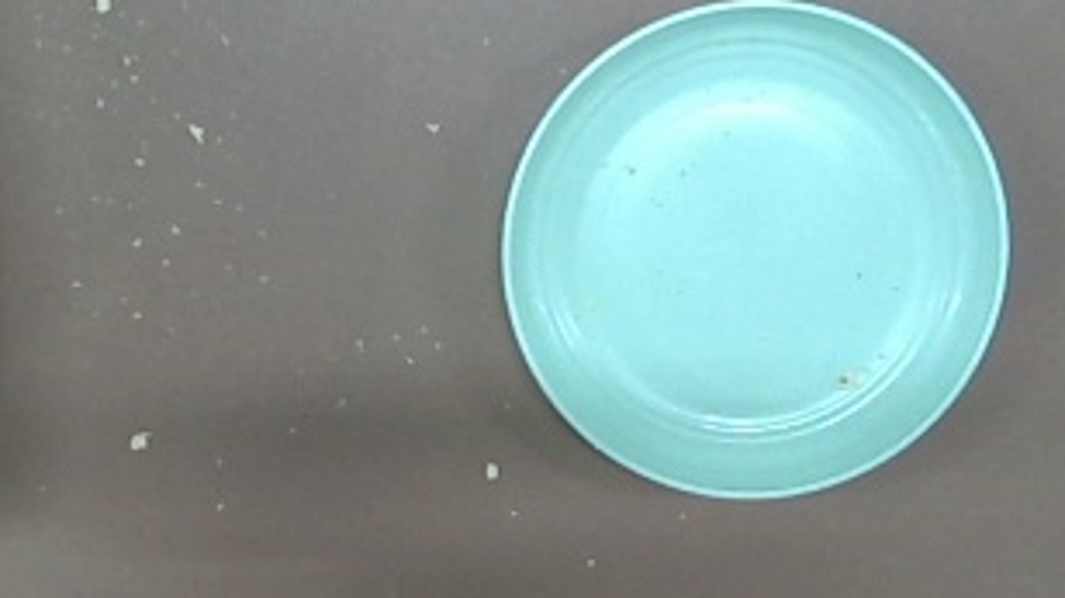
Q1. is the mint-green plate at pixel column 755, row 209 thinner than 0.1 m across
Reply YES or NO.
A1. NO

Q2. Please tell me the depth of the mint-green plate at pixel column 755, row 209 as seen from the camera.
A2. Its depth is about 21.3 in.

